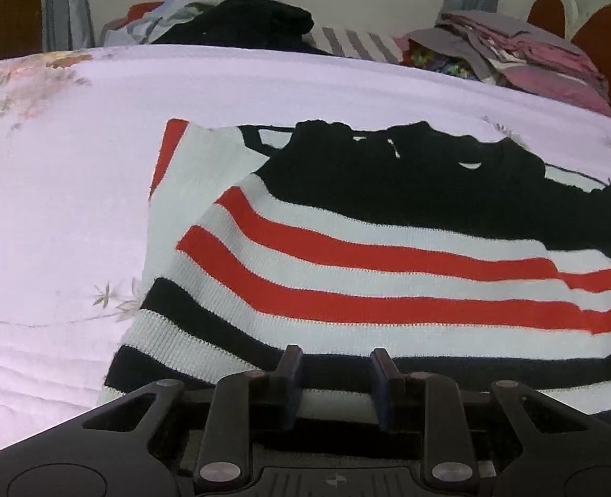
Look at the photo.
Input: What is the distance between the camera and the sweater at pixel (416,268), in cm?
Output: 19.9 cm
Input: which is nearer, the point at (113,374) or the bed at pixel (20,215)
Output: the point at (113,374)
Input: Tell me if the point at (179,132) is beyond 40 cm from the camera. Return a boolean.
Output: false
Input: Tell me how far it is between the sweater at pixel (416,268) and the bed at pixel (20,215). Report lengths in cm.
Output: 25.2 cm
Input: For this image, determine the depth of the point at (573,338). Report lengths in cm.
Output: 16.5 cm
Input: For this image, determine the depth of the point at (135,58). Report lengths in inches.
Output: 15.6 in
